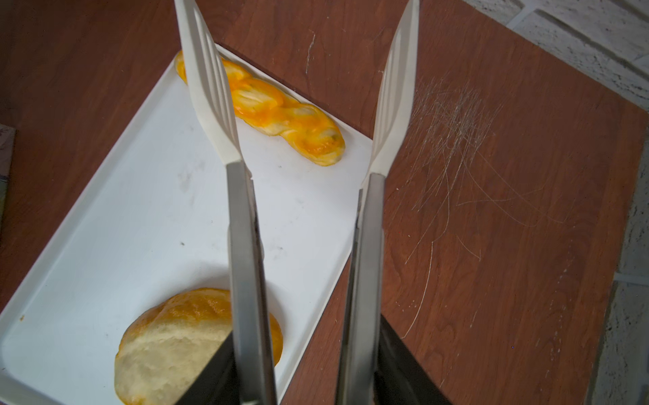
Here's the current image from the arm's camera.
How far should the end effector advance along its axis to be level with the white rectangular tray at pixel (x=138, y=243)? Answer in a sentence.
The gripper's remaining advance to be level with the white rectangular tray at pixel (x=138, y=243) is 126 mm.

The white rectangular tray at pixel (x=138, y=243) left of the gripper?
yes

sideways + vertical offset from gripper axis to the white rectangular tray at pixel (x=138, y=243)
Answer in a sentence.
To line the gripper up with the white rectangular tray at pixel (x=138, y=243) in its own frame, it should move 180 mm to the left and 55 mm down.

